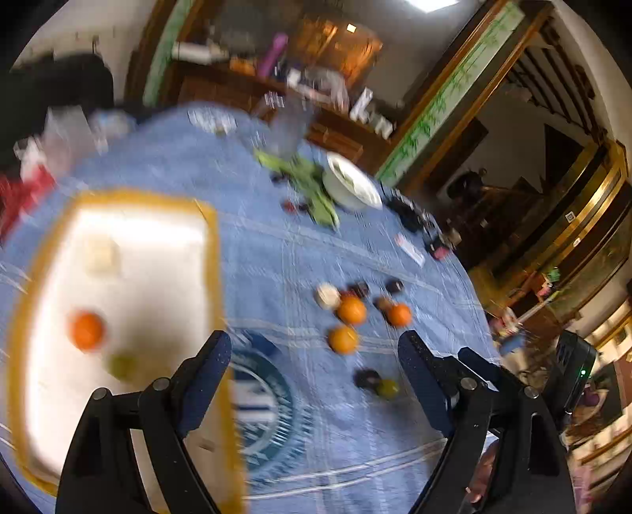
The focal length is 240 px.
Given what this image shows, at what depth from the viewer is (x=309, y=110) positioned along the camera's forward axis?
39.8 centimetres

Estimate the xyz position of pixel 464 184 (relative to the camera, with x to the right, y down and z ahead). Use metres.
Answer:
(2.128, -1.160, 2.849)

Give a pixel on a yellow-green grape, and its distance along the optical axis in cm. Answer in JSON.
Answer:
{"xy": [387, 388], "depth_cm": 24.2}

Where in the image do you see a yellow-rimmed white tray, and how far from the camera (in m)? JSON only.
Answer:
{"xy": [215, 253], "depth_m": 0.218}

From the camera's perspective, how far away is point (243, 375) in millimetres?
196

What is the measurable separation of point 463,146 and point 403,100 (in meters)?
3.962

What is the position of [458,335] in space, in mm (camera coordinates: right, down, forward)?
(284, 137, 407)

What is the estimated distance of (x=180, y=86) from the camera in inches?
31.88

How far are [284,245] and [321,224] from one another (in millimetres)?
97

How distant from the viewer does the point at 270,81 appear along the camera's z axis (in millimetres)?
836

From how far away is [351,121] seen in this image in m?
0.985

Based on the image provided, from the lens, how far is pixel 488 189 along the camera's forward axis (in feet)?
8.520

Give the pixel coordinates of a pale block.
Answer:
(102,257)

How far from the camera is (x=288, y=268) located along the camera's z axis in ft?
1.012

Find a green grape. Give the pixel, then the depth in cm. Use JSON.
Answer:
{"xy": [121, 366], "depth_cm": 14.0}

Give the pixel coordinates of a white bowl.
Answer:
(352, 184)

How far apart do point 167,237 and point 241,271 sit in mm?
97

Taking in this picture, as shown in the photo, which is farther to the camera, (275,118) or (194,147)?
(275,118)

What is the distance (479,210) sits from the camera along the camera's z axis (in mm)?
2896

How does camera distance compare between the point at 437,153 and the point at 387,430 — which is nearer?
the point at 387,430

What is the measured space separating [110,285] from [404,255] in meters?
0.512

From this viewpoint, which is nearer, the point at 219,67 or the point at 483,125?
the point at 219,67
